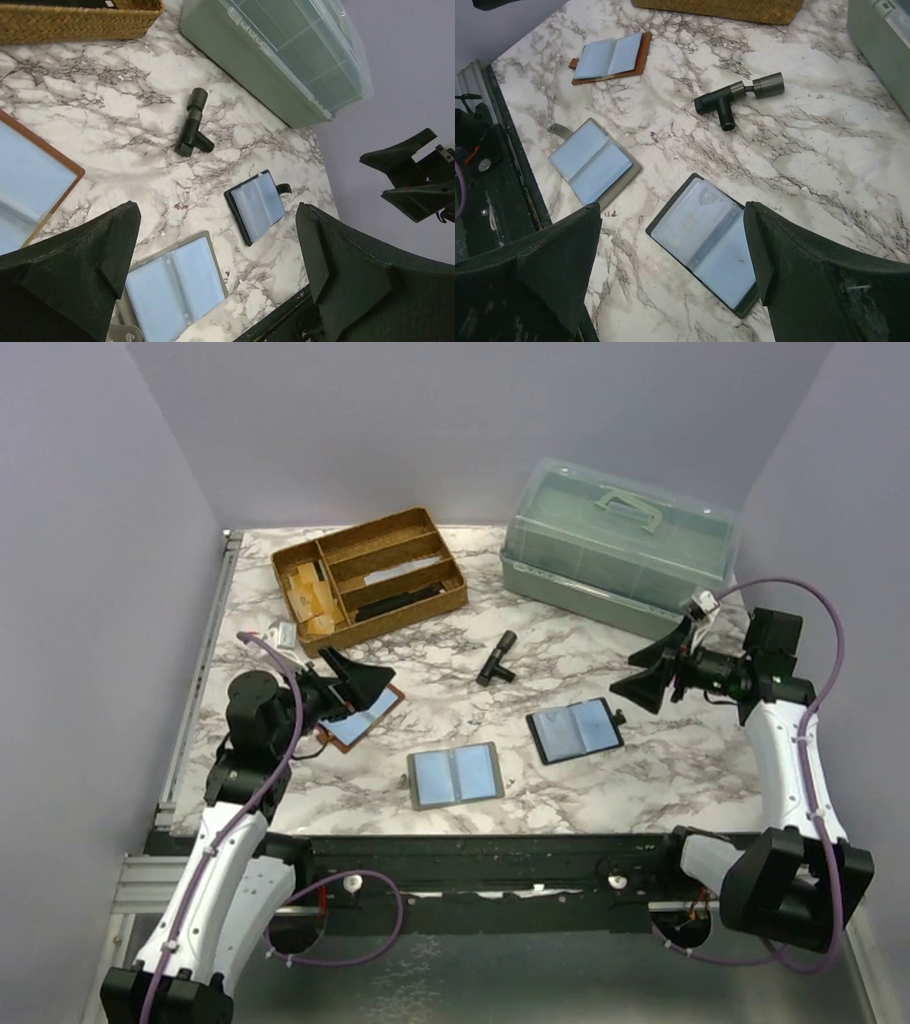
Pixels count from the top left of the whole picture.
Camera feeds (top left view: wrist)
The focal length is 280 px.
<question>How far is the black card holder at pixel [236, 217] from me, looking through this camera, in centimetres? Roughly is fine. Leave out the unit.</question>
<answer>48</answer>
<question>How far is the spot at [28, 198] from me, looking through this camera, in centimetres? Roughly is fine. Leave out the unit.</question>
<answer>26</answer>
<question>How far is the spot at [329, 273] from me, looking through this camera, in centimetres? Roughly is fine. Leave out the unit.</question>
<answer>10</answer>
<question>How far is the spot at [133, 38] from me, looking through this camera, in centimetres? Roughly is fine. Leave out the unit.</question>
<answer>42</answer>
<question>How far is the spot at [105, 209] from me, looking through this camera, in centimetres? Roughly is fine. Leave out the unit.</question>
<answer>32</answer>
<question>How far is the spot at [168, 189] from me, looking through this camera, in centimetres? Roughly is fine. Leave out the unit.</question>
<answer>40</answer>
